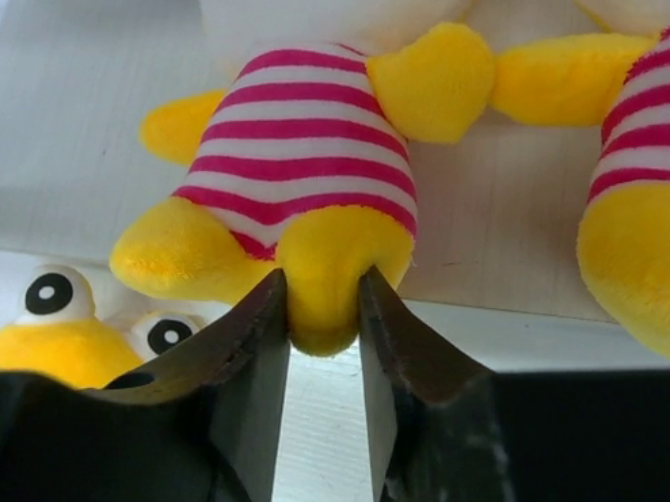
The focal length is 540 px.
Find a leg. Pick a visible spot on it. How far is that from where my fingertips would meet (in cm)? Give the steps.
Where the fingertips would meet: pixel (324, 280), depth ≈ 14.9 cm
Leg: pixel (327, 248), depth ≈ 13.3 cm
Forward = object depth - fingertip depth = 13.3 - 14.9 = -1.6 cm
Right of the fingertips ≈ 0.1 cm
Down from the fingertips ≈ -1.0 cm
Distance = √(forward² + right² + down²) = √((-1.6)² + 0.1² + (-1.0)²) = 1.9 cm
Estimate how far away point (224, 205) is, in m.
0.15
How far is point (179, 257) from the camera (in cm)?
14.7
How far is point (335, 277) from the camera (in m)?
0.13
